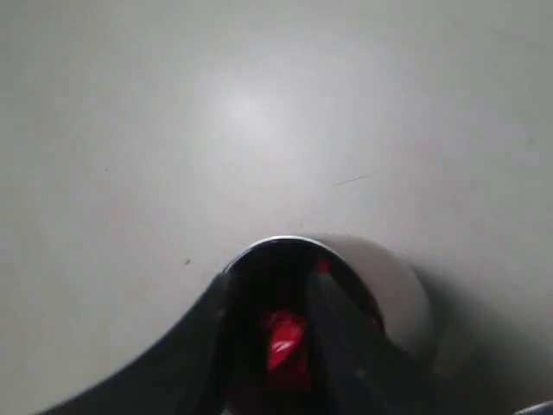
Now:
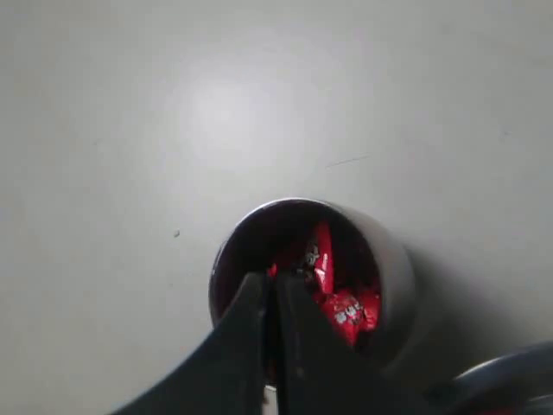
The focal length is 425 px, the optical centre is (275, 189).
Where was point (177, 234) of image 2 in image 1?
[187, 262]
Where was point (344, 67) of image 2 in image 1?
[344, 78]
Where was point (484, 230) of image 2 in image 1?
[509, 250]
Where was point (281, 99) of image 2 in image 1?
[280, 117]
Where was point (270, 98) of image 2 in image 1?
[269, 117]
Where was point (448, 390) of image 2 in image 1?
out of view
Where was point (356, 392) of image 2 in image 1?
on the gripper
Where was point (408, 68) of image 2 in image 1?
[412, 74]
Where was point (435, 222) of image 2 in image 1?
[454, 243]
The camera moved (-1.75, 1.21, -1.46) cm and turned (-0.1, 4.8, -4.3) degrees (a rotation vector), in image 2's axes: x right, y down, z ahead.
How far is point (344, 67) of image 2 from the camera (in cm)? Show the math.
In image 1: (344, 78)
Lens distortion: small
Corrected for the turn = (344, 78) rotated by (0.1, -4.8, 4.3) degrees = (316, 83)
Shift in x = 316 - 344 = -28 px
Pixels from centre = 316 - 275 = 41 px
Depth = (focal length * move right - pixels from centre * move ahead) / shift = (425 * (-1.75) - 41 * (-1.46)) / (-28) = (-743.75 - (-59.86)) / (-28) = -683.89 / (-28) = 24.4 cm
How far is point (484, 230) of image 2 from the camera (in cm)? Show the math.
In image 1: (509, 250)
Lens distortion: small
Corrected for the turn = (509, 250) rotated by (0.1, -4.8, 4.3) degrees = (460, 262)
Shift in y = 262 - 230 = 32 px
Pixels from centre = 262 - 189 = 73 px
Depth = (focal length * move down - pixels from centre * move ahead) / shift = (425 * 1.21 - 73 * (-1.46)) / 32 = (514.25 - (-106.58)) / 32 = 620.83 / 32 = 19.4 cm
